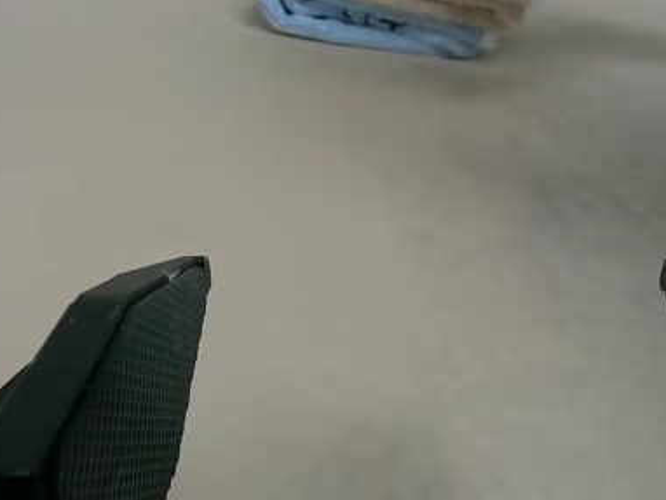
What's the camera's distance to the point at x=117, y=352 in centimeters? A rough figure will do. Answer in a sentence.
Answer:
Its depth is about 7 cm.
Can you tell me which is farther away, the point at x=527, y=81 or the point at x=562, y=298? Answer in a sentence.
Answer:
The point at x=527, y=81 is further away.
How far back from the lens is the point at x=117, y=490 in centimeters? A rough figure will do. Answer in a sentence.
Answer:
It's about 7 cm away.
Am I right that the point at x=330, y=469 is closer to the camera than the point at x=591, y=115, or not? (yes/no)
Answer:
Yes.
Find the depth of the point at x=375, y=93. Report lengths in centimeters. A rough figure will do. Answer in a sentence.
Answer:
I'd say 39 cm.
